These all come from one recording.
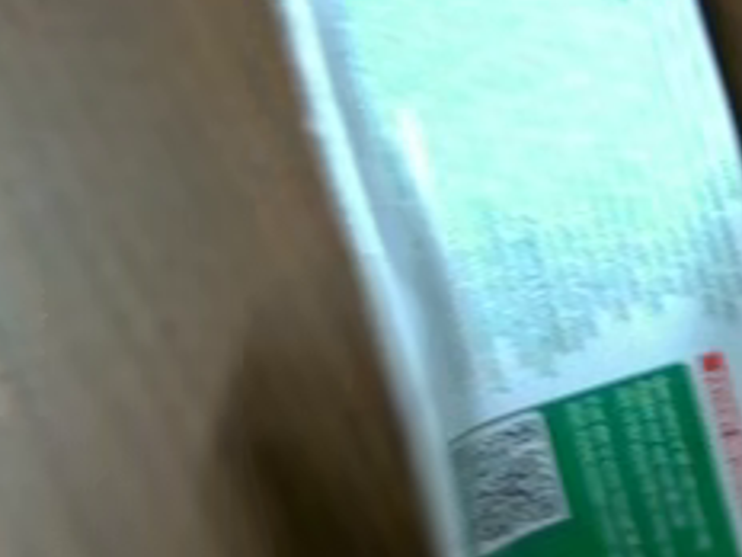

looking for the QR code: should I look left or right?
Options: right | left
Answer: right
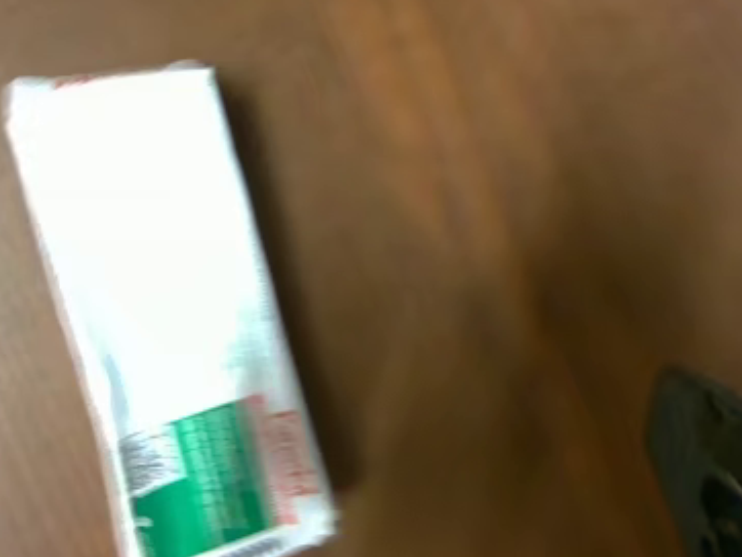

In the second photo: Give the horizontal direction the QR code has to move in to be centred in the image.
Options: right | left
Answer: right
